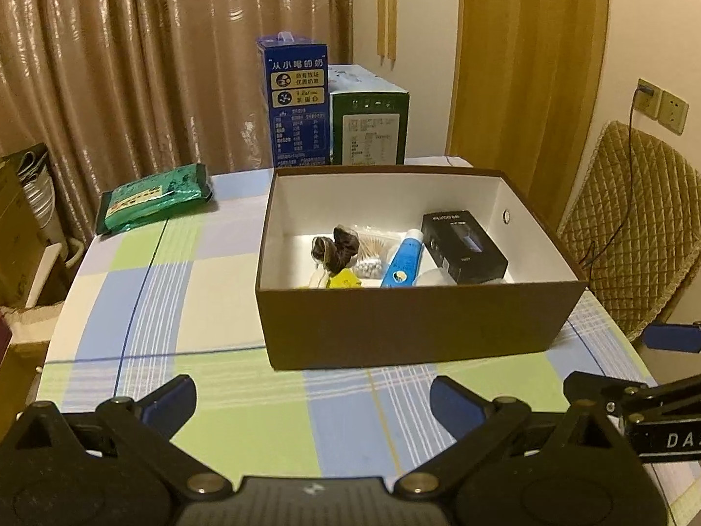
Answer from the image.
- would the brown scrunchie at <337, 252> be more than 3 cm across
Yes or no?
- Yes.
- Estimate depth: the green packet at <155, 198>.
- Around 58.5 cm.
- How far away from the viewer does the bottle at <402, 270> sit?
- Around 47.7 cm.
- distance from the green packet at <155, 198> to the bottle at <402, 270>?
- Around 43.4 cm.
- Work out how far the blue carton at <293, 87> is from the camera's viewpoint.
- Around 47.5 cm.
